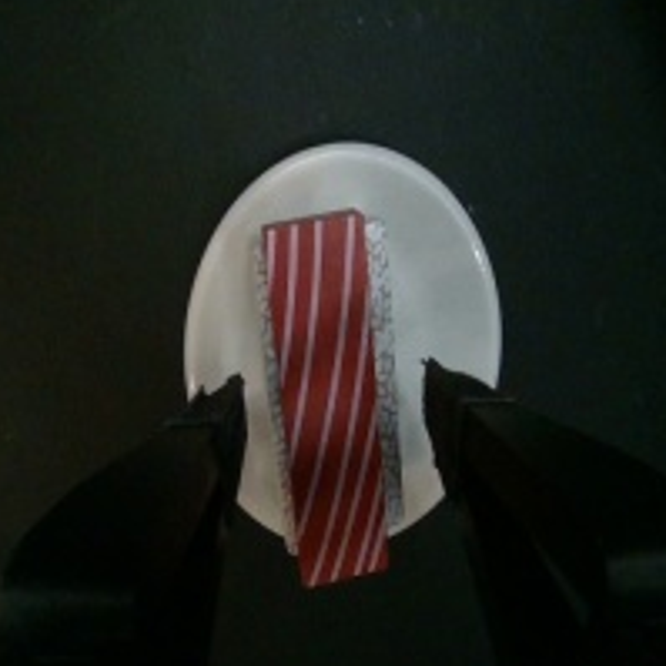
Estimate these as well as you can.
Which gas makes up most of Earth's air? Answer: Nitrogen makes up most of Earth's air.
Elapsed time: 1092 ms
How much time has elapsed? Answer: 1092 ms have elapsed.
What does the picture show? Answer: A gripper is held over a pale oval dish with a striped strip and a speckled grey piece on it, against a dark surface.
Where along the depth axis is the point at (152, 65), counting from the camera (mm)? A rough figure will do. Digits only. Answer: 198
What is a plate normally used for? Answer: A plate is normally used for holding or serving food.
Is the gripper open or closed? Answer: The gripper is open.
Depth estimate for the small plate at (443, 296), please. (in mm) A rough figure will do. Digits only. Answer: 219
